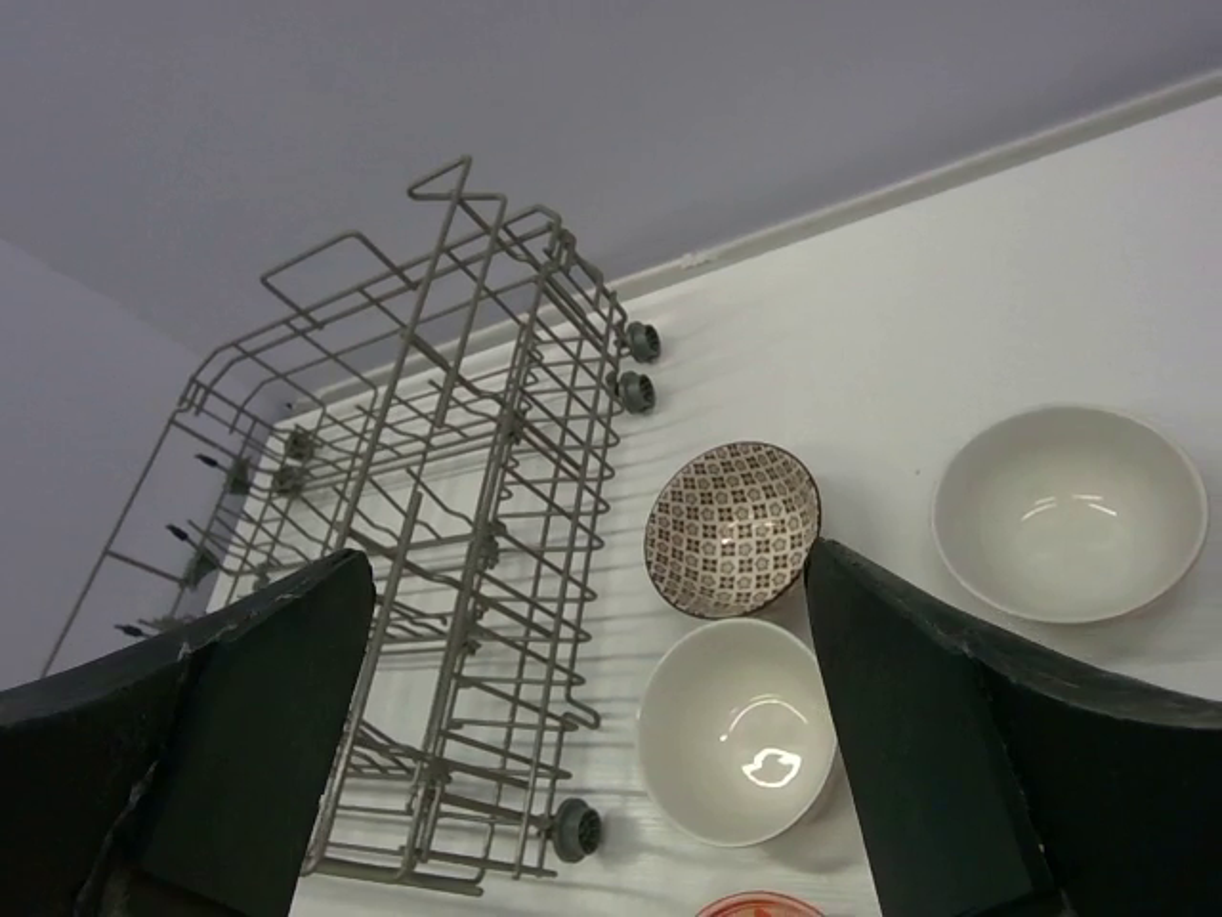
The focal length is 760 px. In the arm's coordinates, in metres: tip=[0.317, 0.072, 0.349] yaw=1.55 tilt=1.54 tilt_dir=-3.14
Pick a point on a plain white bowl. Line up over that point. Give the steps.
Plain white bowl: pixel (1072, 514)
Where the gripper would land: (960, 842)
Error right in the picture ~ 0.100 m
Error up in the picture ~ 0.143 m
Picture right, in the arm's axes = (cos(yaw), sin(yaw)) = (cos(1.55), sin(1.55)) = (0.021, 1.000)
Picture up, in the arm's axes = (-sin(yaw), cos(yaw)) = (-1.000, 0.021)
Move = error right * picture right + error up * picture up = 0.100 * (0.021, 1.000) + 0.143 * (-1.000, 0.021) = (-0.141, 0.103) m
Goal = tip + move = (0.317, 0.072) + (-0.141, 0.103) = (0.176, 0.175) m
Length of the move = sqrt((-0.141)**2 + 0.103**2) = 0.175 m
Lined up before moving (within 0.02 m)? 0.175 >= 0.02, so no
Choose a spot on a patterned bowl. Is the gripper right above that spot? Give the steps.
Patterned bowl: pixel (732, 530)
Where the gripper would land: (960, 842)
Error right in the picture ~ -0.091 m
Error up in the picture ~ 0.200 m
Picture right, in the arm's axes = (cos(yaw), sin(yaw)) = (cos(1.55), sin(1.55)) = (0.021, 1.000)
Picture up, in the arm's axes = (-sin(yaw), cos(yaw)) = (-1.000, 0.021)
Move = error right * picture right + error up * picture up = -0.091 * (0.021, 1.000) + 0.200 * (-1.000, 0.021) = (-0.202, -0.087) m
Goal = tip + move = (0.317, 0.072) + (-0.202, -0.087) = (0.115, -0.015) m
Length of the move = sqrt((-0.202)**2 + (-0.087)**2) = 0.220 m
Lined up (within 0.02 m)? 0.220 >= 0.02, so no
